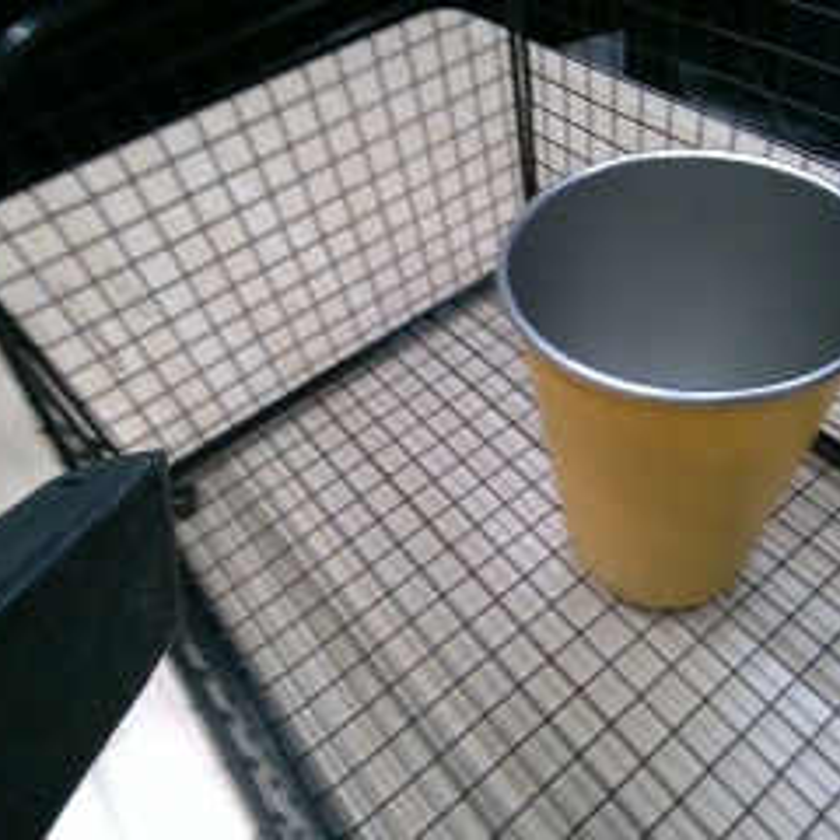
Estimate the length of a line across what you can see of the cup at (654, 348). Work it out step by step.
Actual size ≈ 7.8 cm
Edge pixels: (500, 255), (809, 442)
Apparent size = sqrt((809 - 500)^2 + (442 - 255)^2) = 361 px
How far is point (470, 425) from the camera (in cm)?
29.6
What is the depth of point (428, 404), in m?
0.308
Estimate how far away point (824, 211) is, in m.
0.179
